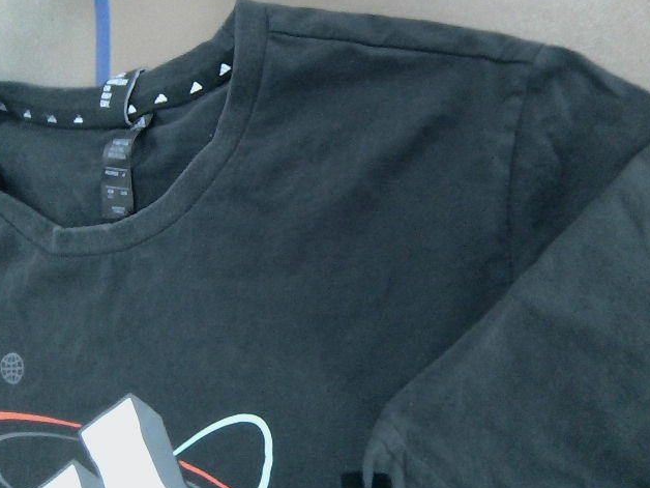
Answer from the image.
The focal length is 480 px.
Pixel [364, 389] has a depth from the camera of 211 mm.
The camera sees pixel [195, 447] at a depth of 234 mm.
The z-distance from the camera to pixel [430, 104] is 216 mm.
